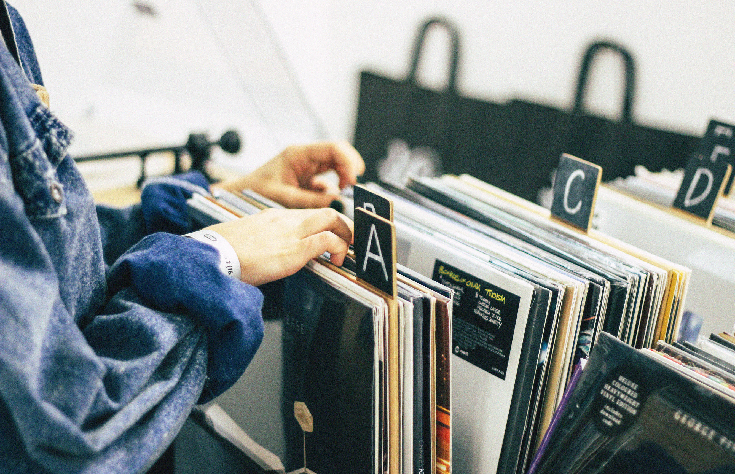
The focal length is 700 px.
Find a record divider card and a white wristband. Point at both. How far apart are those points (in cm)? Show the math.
Record divider card: pixel (575, 192), depth ≈ 87.1 cm
White wristband: pixel (223, 250), depth ≈ 72.2 cm
Gap in the image plane ≈ 41.6 cm
Depth gap = 87.1 - 72.2 = 14.9 cm
Distance = √(gap in the image plane² + depth gap²) = √(41.6² + 14.9²) = 44.2 cm
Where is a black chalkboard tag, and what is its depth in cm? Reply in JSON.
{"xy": [375, 250], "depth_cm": 69.0}
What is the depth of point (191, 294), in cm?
66.4
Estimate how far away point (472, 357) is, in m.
0.790
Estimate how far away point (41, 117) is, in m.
0.623
